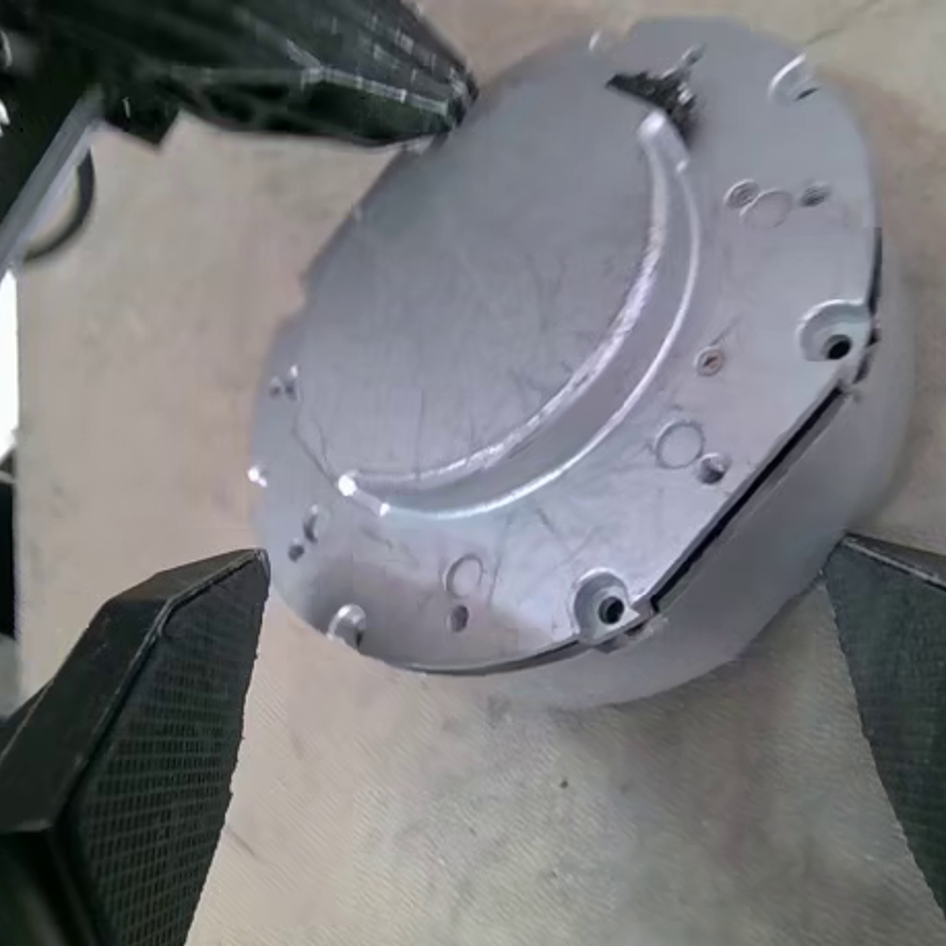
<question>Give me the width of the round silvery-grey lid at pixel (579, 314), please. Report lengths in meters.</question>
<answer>Roughly 0.089 meters.</answer>
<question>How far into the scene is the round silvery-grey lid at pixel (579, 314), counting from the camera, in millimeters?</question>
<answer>Roughly 93 millimeters.</answer>
